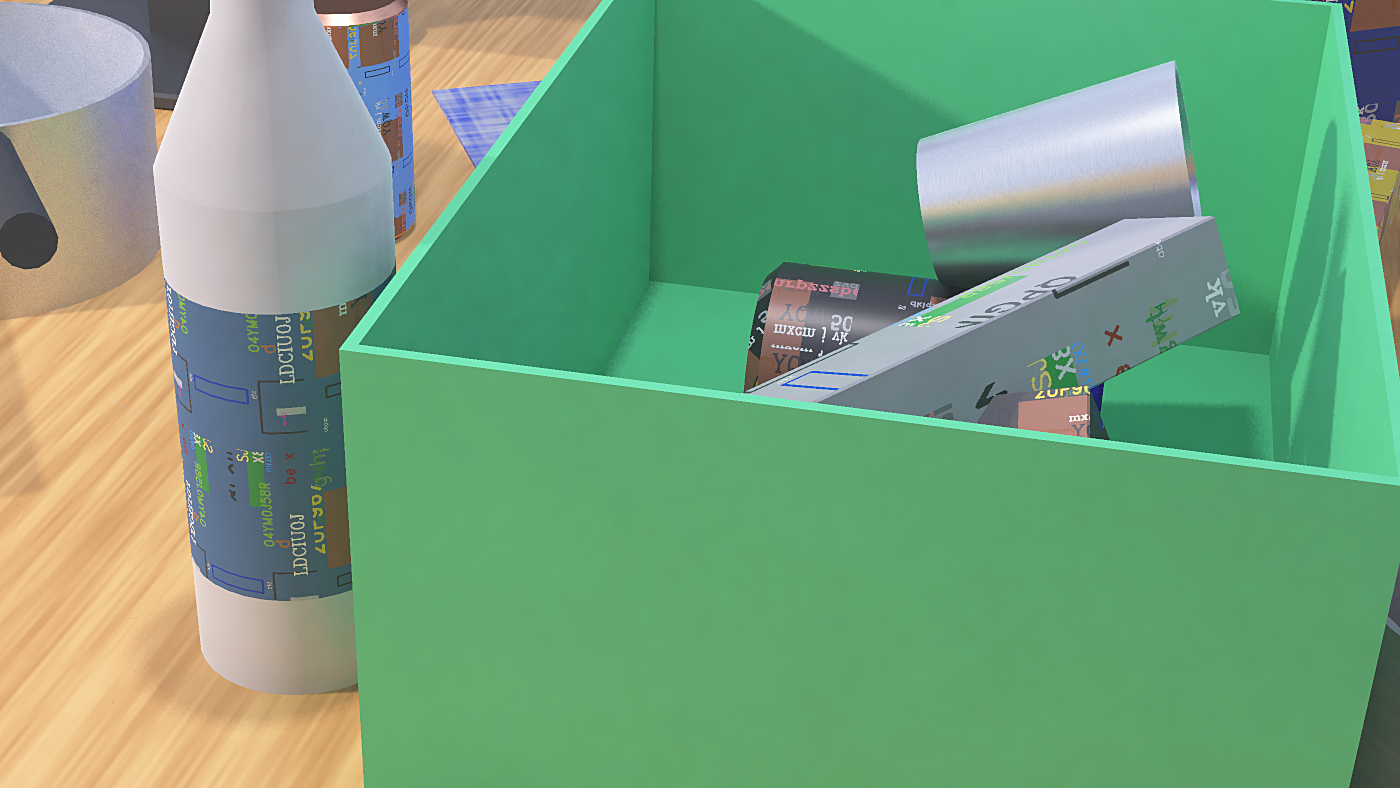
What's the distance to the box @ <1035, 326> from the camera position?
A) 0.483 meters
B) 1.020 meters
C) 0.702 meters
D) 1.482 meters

C)

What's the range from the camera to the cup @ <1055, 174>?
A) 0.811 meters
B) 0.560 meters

A)

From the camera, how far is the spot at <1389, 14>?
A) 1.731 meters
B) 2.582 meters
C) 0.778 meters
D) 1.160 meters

D)

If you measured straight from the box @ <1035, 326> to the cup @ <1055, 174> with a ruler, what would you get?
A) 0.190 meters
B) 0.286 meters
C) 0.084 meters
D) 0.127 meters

D)

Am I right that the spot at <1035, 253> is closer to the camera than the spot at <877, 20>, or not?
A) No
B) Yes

B)

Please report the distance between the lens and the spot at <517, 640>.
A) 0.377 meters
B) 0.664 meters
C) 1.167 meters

B)

